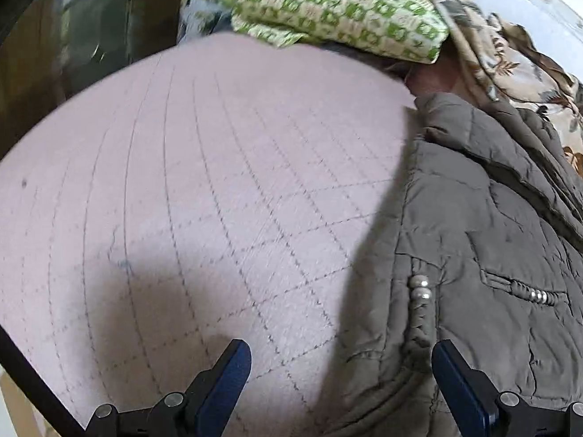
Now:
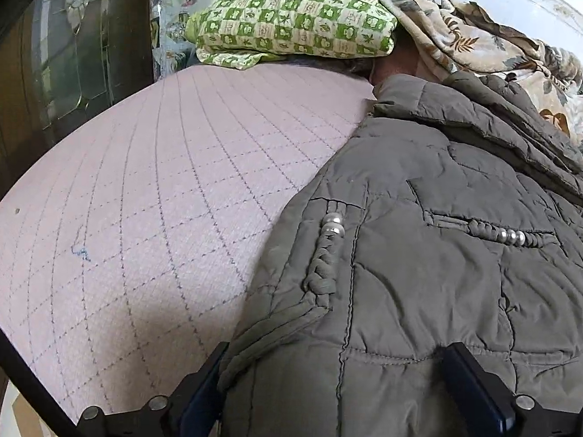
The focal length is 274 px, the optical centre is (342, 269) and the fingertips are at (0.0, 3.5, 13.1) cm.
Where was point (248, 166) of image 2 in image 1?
[312, 181]
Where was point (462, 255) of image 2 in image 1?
[508, 319]
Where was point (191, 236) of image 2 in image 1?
[267, 265]
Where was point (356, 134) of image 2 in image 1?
[415, 163]
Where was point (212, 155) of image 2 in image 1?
[269, 158]
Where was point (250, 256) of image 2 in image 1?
[335, 297]
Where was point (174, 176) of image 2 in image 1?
[230, 179]
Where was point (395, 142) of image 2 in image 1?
[453, 185]
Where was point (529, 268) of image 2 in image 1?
[548, 327]
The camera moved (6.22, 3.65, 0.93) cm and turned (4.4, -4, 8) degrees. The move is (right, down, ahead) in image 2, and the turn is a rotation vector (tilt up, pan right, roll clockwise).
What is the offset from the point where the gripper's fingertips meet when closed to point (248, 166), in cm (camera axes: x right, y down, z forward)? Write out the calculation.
Same point in image 1: (312, 181)
Lens distortion: too large to triangulate
Depth by eye ≈ 21.2 cm
Right of the camera ≈ -8.0 cm
Down from the camera ≈ -8.8 cm
Offset = (right, down, depth) - fingertips = (-8.0, -8.8, 21.2) - (0.0, 3.5, 13.1) = (-8.0, -12.3, 8.1) cm
Would closing now pinch that exact spot? no
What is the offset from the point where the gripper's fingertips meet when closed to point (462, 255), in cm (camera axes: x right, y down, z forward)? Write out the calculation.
Same point in image 1: (508, 319)
Lens distortion: too large to triangulate
Depth by eye ≈ 13.8 cm
Right of the camera ≈ 6.5 cm
Down from the camera ≈ -0.7 cm
Offset = (right, down, depth) - fingertips = (6.5, -0.7, 13.8) - (0.0, 3.5, 13.1) = (6.5, -4.2, 0.7) cm
Would closing now pinch that exact spot? no
